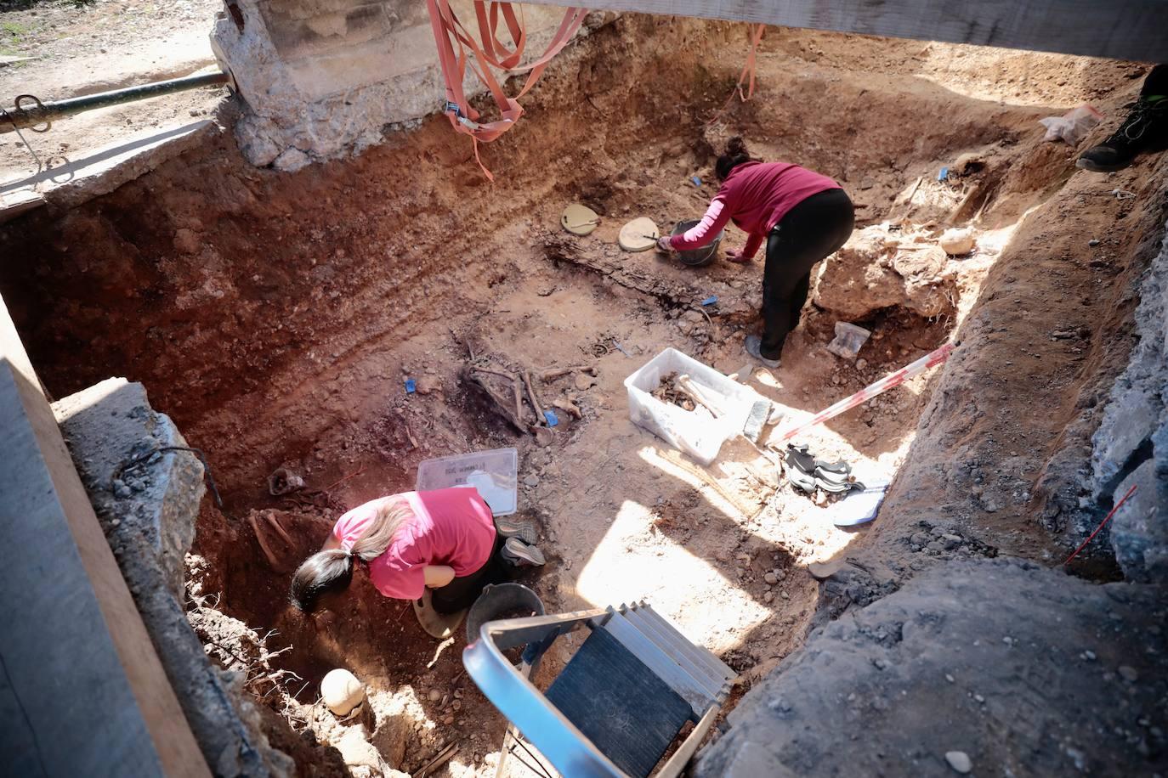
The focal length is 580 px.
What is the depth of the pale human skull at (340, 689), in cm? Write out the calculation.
Endpoints: (342, 668), (342, 716)
Real span ~ 24.6 cm
Span in pixels = 716 - 668 = 48 px
Distance from the camera = focal length * real span / span in pixels = 580 * 24.6 / 48 = 297.2 cm
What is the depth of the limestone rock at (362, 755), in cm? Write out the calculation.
Endpoints: (346, 733), (375, 777)
Real span ~ 25.8 cm
Span in pixels = sqrt((375 - 346)**2 + (777 - 733)**2) = 53 px
Distance from the camera = focal length * real span / span in pixels = 580 * 25.8 / 53 = 282.3 cm
